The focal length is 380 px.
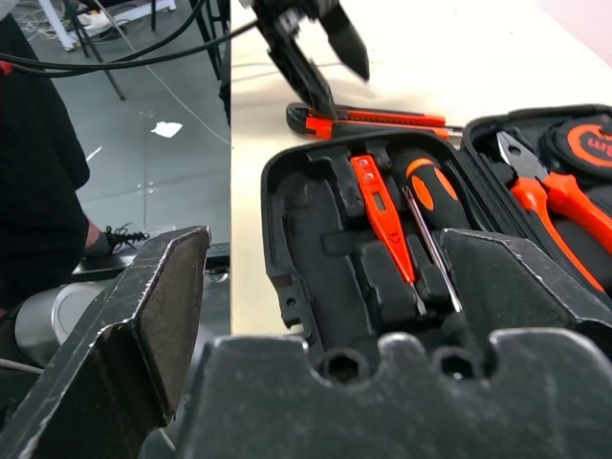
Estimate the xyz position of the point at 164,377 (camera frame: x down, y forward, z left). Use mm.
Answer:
(26, 65, 24)

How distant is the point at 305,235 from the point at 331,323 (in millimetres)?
63

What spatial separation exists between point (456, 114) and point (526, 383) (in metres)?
0.319

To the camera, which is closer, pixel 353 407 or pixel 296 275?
pixel 353 407

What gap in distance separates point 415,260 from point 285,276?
0.075m

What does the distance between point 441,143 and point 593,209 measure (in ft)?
0.326

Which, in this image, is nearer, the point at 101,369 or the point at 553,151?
the point at 101,369

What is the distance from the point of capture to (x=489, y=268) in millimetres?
80

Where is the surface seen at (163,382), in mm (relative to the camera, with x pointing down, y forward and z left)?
(26, 64, 24)

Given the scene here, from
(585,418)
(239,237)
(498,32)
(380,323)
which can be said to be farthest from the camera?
(498,32)

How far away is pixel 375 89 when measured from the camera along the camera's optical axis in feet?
1.162

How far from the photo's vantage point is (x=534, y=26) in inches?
16.53

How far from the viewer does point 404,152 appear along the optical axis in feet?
0.920

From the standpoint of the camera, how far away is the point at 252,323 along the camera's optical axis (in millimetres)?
217

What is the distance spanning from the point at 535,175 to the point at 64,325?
0.415 meters

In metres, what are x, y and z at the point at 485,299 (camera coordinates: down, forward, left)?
(0.016, 0.082, -0.039)

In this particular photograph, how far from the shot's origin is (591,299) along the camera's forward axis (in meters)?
0.060

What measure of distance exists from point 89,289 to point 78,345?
392mm

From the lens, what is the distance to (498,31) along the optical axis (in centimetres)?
41.8

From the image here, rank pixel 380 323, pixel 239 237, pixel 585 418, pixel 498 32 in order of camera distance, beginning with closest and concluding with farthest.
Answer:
pixel 585 418 → pixel 380 323 → pixel 239 237 → pixel 498 32

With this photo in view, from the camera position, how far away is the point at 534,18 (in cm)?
43.2

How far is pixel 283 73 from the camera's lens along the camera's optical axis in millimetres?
311

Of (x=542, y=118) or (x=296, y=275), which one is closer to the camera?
(x=296, y=275)
